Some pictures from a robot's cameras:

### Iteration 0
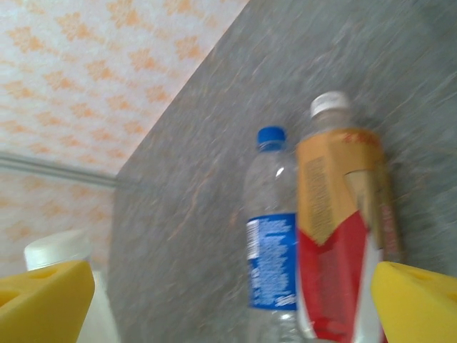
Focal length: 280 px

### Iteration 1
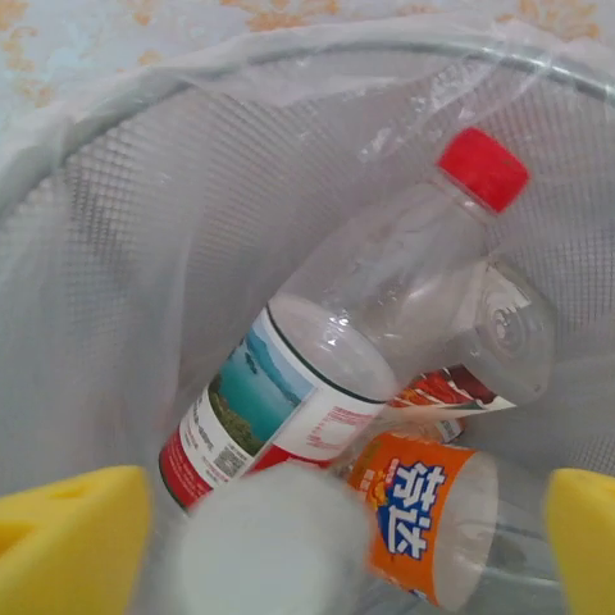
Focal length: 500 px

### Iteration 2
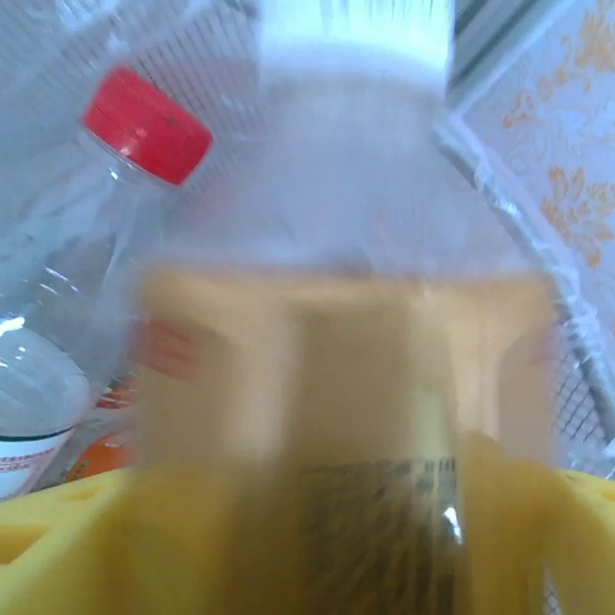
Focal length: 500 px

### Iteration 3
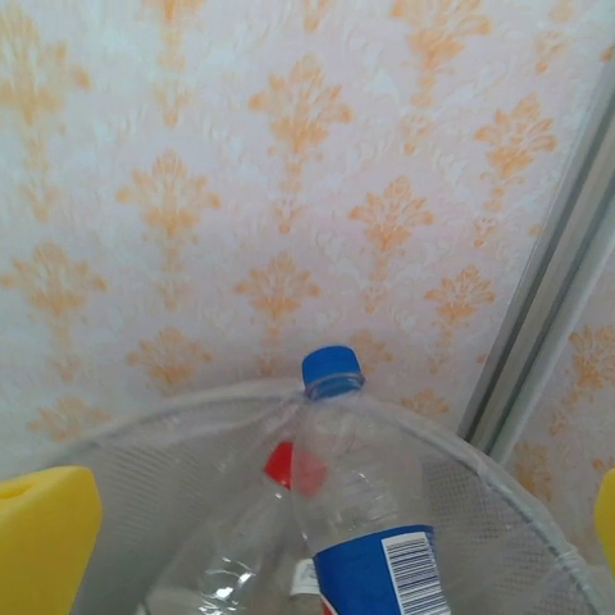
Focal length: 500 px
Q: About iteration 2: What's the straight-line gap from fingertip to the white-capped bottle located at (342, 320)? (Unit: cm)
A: 3.8 cm
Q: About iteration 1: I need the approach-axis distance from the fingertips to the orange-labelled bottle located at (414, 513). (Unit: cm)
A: 8.5 cm
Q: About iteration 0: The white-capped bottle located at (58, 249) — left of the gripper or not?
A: yes
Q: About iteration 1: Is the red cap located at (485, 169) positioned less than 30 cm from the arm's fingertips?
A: yes
